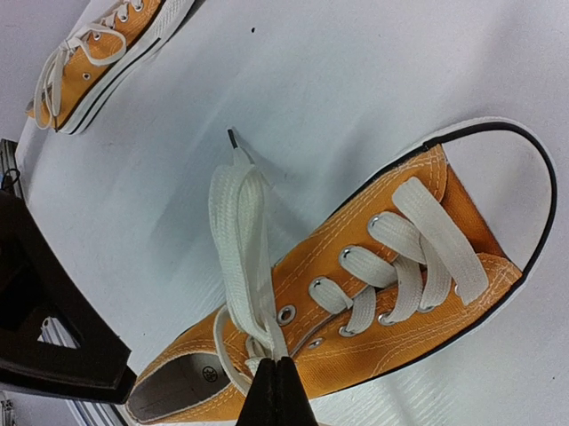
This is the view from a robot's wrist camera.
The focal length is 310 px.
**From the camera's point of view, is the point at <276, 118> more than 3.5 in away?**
Yes.

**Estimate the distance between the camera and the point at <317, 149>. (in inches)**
7.0 in.

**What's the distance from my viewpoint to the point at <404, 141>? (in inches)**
6.1 in.

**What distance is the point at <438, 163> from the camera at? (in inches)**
4.2 in.

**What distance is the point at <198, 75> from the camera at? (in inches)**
9.0 in.

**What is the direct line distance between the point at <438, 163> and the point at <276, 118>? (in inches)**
4.5 in.

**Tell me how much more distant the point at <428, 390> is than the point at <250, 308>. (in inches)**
1.2 in.

